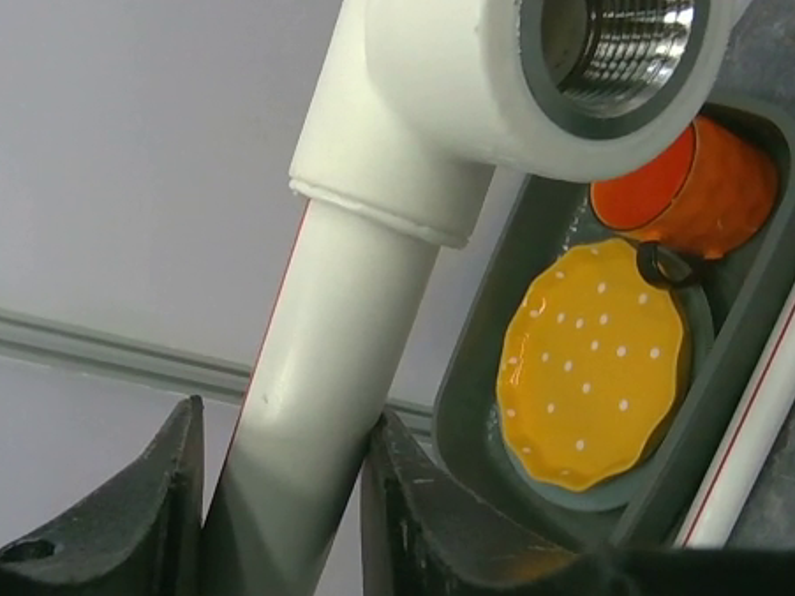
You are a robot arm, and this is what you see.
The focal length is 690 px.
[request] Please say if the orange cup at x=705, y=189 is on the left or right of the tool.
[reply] Right
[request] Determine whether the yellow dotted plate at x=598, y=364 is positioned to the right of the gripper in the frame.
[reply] Yes
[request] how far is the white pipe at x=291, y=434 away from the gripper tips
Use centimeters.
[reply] 2.6 centimeters
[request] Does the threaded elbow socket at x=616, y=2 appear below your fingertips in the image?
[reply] No
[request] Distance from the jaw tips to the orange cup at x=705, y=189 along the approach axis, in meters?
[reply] 0.259 meters
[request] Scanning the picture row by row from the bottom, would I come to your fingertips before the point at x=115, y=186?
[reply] Yes
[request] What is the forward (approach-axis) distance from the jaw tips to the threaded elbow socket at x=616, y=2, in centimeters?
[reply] 1.6 centimeters
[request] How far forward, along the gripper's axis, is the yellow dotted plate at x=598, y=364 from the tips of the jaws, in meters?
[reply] 0.238 meters
